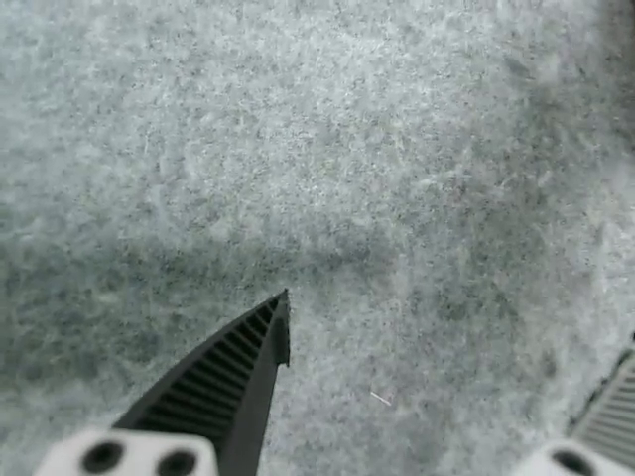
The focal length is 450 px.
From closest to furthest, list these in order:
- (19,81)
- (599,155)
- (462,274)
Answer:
(19,81)
(462,274)
(599,155)

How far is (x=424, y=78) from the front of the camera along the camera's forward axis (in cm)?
19.5

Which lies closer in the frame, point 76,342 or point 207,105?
point 76,342

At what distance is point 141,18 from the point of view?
165 mm

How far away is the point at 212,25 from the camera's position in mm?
172

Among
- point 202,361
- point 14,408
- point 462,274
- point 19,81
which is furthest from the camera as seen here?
point 462,274

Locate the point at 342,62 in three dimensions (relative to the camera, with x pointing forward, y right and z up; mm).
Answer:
(185, 10, 72)

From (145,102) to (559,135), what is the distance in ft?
0.59

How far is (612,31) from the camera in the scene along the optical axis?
0.24 metres

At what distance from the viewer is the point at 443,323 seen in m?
0.17

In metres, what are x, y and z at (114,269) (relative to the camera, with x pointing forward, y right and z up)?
(0.141, -0.064, -0.010)

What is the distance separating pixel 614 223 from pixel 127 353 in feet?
0.69

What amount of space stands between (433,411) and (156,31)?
0.557ft

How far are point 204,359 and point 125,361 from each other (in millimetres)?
50

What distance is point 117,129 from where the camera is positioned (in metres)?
0.15

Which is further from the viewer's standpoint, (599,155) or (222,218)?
(599,155)

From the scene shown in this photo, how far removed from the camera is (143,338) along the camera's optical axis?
139 millimetres

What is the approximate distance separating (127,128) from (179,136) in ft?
0.06

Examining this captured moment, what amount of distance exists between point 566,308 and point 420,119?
0.10 m

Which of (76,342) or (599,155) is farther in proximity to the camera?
(599,155)

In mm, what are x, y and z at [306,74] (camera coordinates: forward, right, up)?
(179, -5, 65)

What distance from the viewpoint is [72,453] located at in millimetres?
70

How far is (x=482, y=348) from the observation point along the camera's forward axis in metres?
0.17
